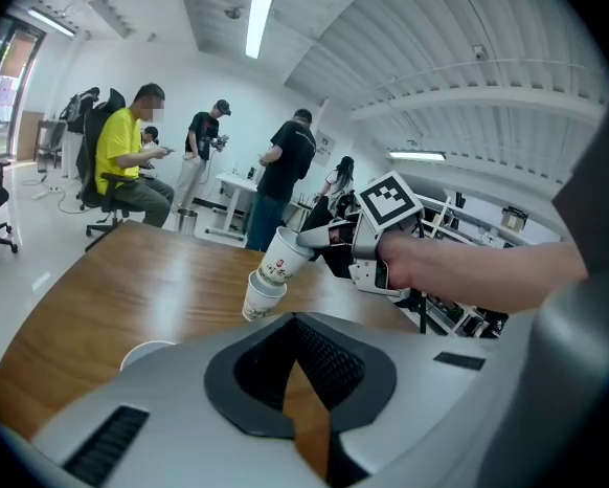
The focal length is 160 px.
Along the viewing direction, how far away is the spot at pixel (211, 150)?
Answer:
roughly 217 centimetres
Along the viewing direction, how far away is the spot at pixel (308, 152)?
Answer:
roughly 116 centimetres
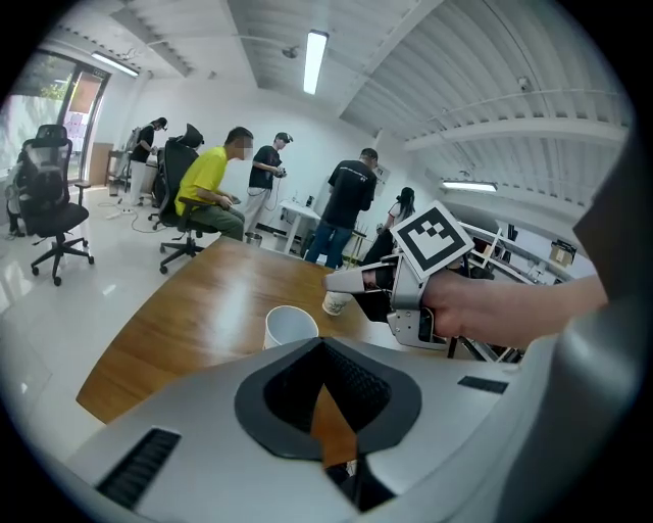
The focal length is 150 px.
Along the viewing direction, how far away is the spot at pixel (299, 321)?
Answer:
roughly 23 centimetres
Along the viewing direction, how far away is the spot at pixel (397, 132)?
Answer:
roughly 243 centimetres
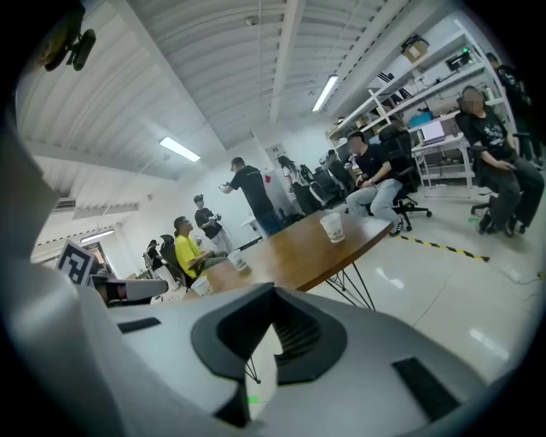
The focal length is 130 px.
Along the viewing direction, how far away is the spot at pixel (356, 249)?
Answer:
roughly 34 centimetres
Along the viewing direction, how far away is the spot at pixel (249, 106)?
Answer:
roughly 224 centimetres
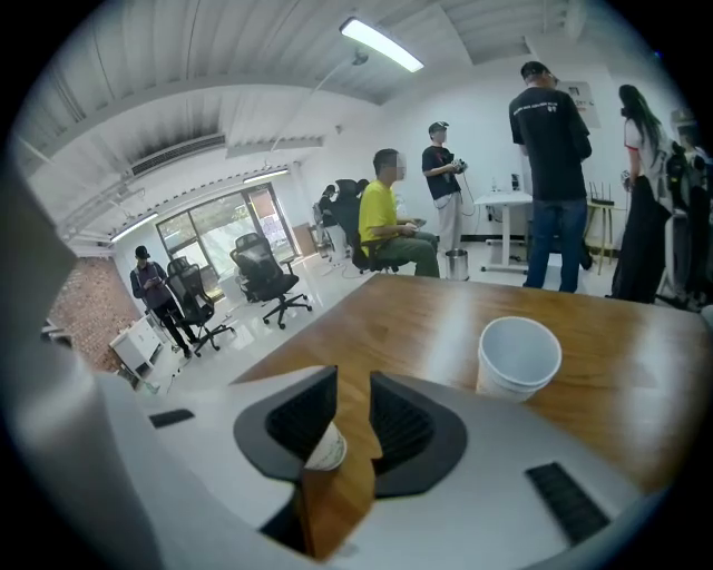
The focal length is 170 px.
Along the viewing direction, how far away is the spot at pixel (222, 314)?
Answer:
roughly 280 centimetres
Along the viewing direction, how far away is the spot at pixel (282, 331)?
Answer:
roughly 179 centimetres
